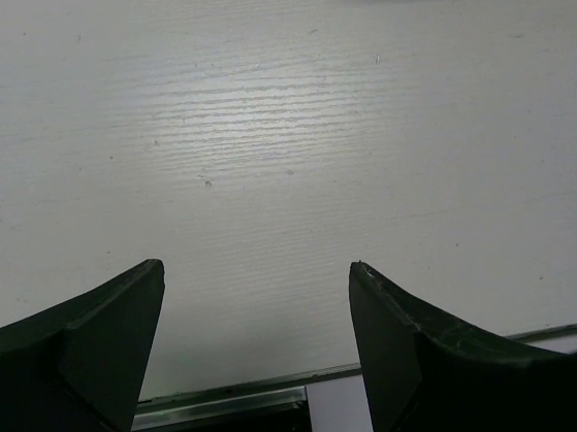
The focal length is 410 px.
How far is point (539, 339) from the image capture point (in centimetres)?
29.0

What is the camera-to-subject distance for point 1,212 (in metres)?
0.243

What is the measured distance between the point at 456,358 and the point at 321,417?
0.751ft

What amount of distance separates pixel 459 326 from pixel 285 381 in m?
0.202

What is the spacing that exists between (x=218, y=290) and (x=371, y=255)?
10.4cm

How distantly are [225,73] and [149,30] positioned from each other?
0.056m

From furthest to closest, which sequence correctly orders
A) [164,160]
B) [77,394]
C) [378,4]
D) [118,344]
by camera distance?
[378,4], [164,160], [118,344], [77,394]

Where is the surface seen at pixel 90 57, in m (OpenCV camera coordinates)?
(-0.127, -0.102, 0.253)

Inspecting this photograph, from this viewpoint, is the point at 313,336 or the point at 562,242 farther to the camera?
the point at 562,242

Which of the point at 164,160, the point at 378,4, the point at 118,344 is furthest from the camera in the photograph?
the point at 378,4

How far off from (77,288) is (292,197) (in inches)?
5.87

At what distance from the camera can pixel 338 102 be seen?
0.274 m

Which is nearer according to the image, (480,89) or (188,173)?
(188,173)

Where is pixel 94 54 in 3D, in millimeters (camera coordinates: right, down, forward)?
(-124, -104, 253)

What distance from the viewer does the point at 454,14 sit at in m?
0.287

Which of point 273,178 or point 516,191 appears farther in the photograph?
point 516,191

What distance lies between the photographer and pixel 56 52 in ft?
0.820

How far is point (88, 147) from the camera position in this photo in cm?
25.1

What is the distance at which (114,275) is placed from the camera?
251 mm

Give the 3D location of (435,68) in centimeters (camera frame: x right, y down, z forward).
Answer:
(10.0, -10.1, 28.4)

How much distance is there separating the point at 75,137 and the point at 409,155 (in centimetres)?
21.9

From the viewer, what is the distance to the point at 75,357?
8.2cm

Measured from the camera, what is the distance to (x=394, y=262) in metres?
0.277
